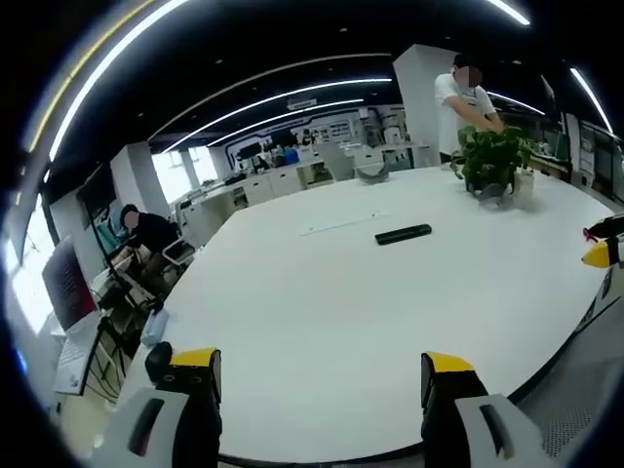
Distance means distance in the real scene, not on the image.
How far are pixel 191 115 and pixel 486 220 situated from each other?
5108mm

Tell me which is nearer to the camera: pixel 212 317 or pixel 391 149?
pixel 212 317

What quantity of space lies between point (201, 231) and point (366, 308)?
10.702ft

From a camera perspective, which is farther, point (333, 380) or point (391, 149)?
point (391, 149)

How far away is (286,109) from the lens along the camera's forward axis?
191.45 inches

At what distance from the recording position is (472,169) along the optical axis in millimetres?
566

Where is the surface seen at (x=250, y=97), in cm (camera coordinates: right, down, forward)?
(-158.2, -333.3, 335.1)

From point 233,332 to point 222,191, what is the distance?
2941mm

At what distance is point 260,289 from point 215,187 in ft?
12.201

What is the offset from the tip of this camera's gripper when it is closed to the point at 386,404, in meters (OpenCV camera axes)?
(0.078, 0.131, 0.062)

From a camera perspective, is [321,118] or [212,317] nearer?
[212,317]

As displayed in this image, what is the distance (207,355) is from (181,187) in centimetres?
568.0

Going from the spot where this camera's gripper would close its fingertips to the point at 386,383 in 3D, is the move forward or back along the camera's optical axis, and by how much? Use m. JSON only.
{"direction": "forward", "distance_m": 0.087}

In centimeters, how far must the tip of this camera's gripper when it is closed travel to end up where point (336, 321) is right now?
21.3

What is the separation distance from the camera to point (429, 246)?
0.432 metres

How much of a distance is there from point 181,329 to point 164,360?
0.355 feet

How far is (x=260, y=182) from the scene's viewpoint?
8.520ft

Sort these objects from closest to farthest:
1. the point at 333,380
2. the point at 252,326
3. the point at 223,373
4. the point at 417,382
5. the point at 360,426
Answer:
the point at 360,426, the point at 417,382, the point at 333,380, the point at 223,373, the point at 252,326

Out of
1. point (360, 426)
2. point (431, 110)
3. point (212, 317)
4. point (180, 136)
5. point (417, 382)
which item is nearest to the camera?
point (360, 426)

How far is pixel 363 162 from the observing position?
8.225ft

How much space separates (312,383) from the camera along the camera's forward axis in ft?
0.773

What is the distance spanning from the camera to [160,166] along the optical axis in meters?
3.472

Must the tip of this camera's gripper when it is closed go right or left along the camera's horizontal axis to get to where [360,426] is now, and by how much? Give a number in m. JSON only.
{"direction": "right", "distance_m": 0.045}

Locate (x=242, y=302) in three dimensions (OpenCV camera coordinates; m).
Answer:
(-0.178, 0.115, 0.420)

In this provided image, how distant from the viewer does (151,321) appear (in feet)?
1.175

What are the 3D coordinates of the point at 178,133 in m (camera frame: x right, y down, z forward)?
(-3.513, -2.866, 3.493)

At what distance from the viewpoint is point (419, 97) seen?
2206 millimetres
